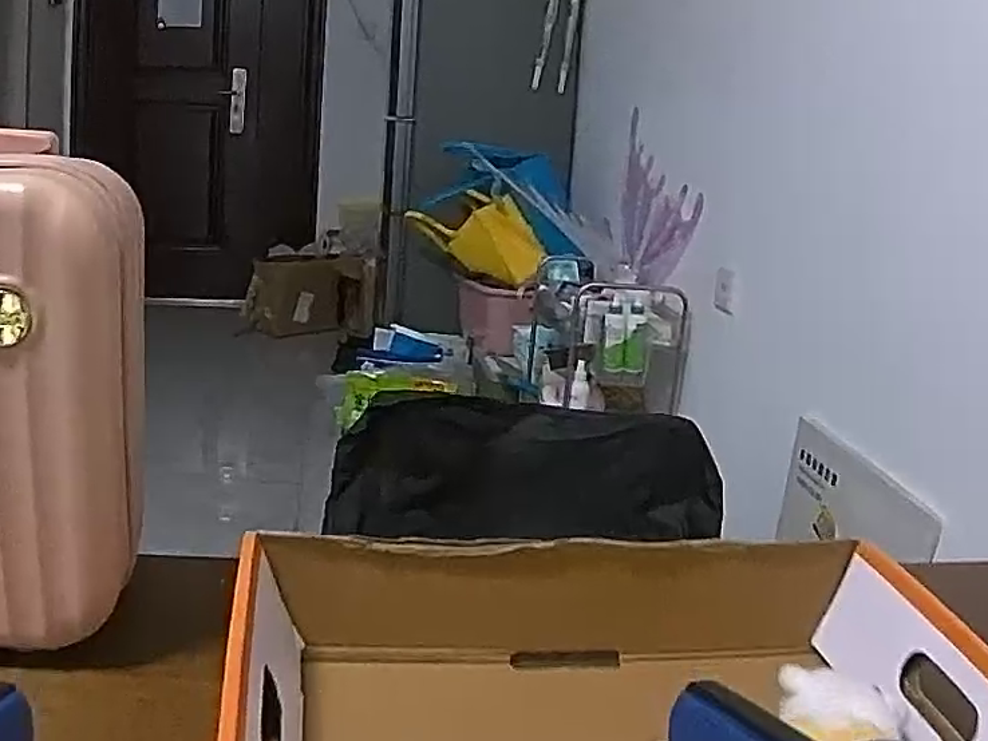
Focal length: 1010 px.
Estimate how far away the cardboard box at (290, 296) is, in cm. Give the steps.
Physical size: about 39.9 cm
Edge pixels: (247, 296), (340, 296)
Apparent size = 340 - 247 = 93 px
Distance = focal length * physical size / apparent size = 1010 * 39.9 / 93 = 433.3 cm
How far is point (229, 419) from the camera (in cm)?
328.8
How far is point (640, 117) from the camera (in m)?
2.316
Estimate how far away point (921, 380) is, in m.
1.181
